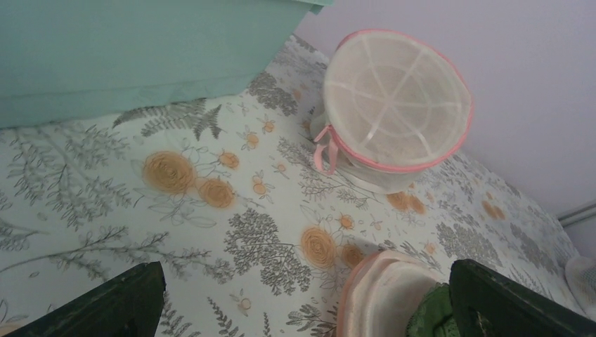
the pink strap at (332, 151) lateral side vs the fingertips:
right
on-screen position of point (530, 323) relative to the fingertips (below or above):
below
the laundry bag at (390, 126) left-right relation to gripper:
right
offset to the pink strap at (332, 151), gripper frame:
right 28 mm, then down 43 mm, then forward 214 mm
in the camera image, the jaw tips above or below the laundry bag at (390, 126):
below
